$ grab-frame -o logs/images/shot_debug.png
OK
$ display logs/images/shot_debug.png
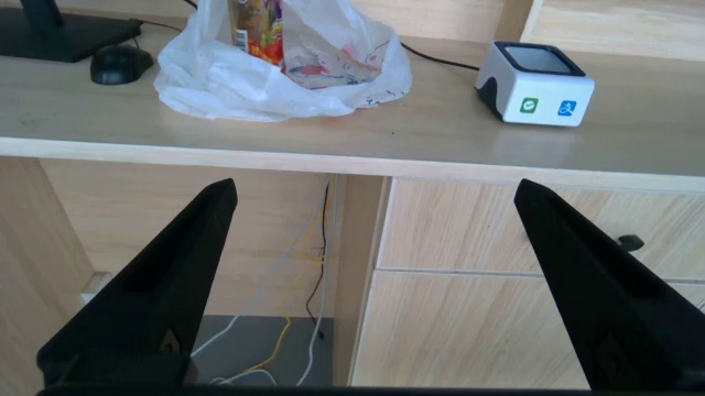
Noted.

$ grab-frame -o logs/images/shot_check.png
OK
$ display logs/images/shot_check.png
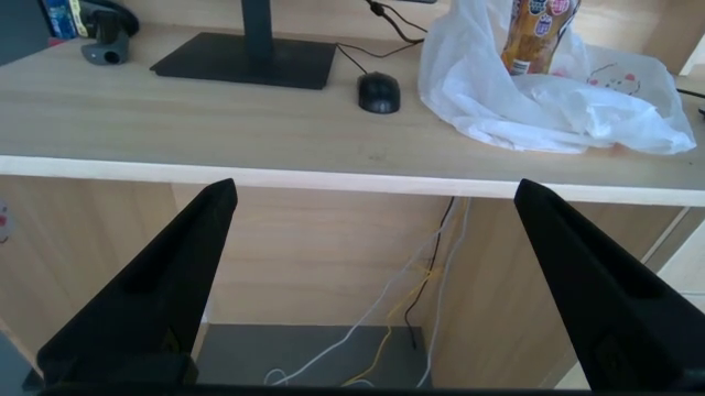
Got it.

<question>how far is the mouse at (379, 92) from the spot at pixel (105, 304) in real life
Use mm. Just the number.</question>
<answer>377</answer>
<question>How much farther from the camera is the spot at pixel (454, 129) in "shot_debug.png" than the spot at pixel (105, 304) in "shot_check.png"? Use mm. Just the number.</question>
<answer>301</answer>
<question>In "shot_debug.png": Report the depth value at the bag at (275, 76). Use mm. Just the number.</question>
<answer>293</answer>
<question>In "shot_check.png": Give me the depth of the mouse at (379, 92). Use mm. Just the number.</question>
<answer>409</answer>
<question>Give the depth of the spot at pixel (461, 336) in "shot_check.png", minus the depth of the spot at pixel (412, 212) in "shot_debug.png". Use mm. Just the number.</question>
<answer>511</answer>
